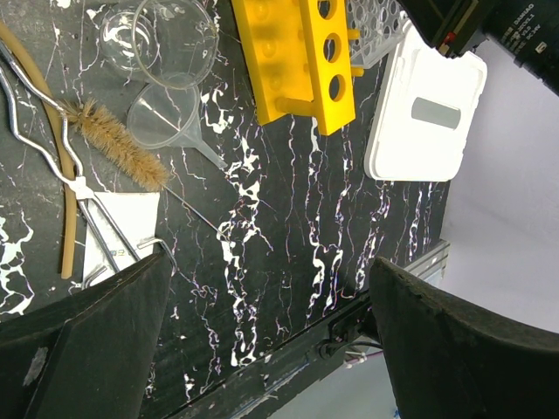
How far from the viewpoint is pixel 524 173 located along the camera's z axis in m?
0.677

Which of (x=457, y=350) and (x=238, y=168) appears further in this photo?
(x=238, y=168)

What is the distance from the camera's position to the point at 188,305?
15.44 inches

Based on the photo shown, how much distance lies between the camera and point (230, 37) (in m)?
0.332

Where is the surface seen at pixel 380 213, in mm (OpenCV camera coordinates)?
(159, 6, 599)

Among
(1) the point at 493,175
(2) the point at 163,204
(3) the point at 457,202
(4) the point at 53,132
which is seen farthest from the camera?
(3) the point at 457,202

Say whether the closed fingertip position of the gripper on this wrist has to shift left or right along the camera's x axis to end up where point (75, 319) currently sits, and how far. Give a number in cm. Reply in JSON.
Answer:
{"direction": "left", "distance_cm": 3.9}

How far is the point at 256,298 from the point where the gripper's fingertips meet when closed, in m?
0.328

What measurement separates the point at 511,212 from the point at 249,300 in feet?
1.801

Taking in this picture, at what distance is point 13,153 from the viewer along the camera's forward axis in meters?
0.249

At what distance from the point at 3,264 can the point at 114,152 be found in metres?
0.113

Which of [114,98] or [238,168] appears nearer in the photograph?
[114,98]

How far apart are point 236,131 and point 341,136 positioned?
163 mm

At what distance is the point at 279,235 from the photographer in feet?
1.493

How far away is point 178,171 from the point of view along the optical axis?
0.338m

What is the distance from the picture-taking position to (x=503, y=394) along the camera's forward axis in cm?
6.1

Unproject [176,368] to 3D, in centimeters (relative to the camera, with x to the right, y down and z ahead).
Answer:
(-11.3, 17.5, 40.9)

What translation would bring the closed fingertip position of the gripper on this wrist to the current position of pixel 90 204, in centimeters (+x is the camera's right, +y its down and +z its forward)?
(-14.3, -2.3, 14.3)

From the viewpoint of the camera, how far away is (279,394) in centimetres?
56.4

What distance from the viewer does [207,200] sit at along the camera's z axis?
0.369 metres

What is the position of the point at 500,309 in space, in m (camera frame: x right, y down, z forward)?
(0.460, 0.208, 0.784)

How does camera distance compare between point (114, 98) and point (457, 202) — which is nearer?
point (114, 98)

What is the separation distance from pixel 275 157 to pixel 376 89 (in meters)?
0.184

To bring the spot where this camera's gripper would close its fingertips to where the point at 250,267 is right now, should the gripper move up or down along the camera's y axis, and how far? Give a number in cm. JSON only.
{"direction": "down", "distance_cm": 4.8}

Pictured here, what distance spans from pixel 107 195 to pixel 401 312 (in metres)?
0.261

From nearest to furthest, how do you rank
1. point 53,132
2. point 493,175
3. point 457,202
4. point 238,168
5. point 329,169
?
1. point 53,132
2. point 238,168
3. point 329,169
4. point 493,175
5. point 457,202

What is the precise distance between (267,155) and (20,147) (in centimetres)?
22.4
